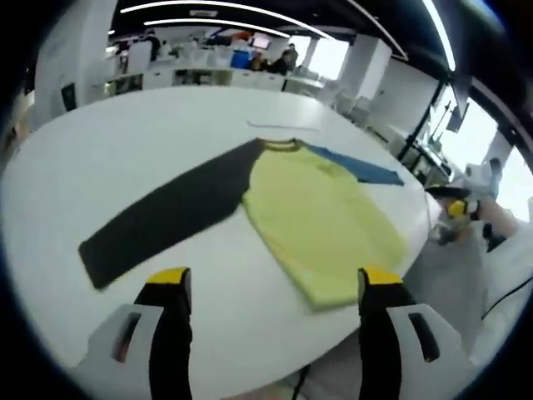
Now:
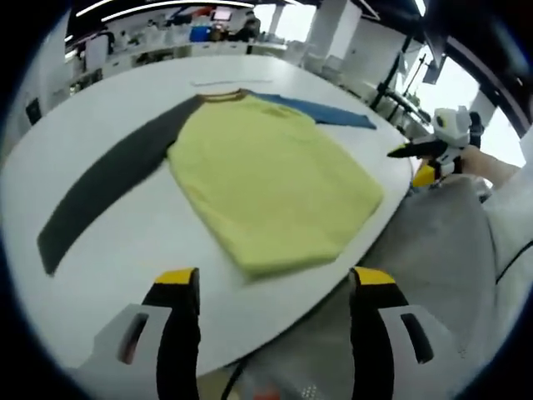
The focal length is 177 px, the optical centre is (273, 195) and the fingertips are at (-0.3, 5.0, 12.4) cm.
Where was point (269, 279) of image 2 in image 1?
[327, 311]
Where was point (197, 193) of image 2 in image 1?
[274, 242]
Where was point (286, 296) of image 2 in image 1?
[335, 323]
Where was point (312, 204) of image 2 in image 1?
[356, 256]
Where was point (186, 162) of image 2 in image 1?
[260, 209]
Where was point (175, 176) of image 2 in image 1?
[252, 223]
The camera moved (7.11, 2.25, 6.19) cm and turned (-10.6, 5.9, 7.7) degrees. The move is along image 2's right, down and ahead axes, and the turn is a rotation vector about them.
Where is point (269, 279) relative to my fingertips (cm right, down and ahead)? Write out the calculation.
Match in image 1: (327, 311)
Lens distortion: too large to triangulate
Estimated depth ~ 16.0 cm
Right of the camera ~ -0.4 cm
Down from the camera ~ 8.2 cm
Offset = (right, down, depth) - fingertips = (-0.4, 8.2, 16.0) - (-0.3, 5.0, 12.4) = (-0.1, 3.2, 3.6) cm
Would the fingertips close on that exact spot? no
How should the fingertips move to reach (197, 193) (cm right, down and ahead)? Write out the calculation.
Match in image 1: (274, 242)
Lens distortion: too large to triangulate
Estimated depth ~ 19.6 cm
Right of the camera ~ -9.0 cm
Down from the camera ~ -0.2 cm
Offset = (right, down, depth) - fingertips = (-9.0, -0.2, 19.6) - (-0.3, 5.0, 12.4) = (-8.7, -5.2, 7.2) cm
Would the fingertips close on that exact spot? no
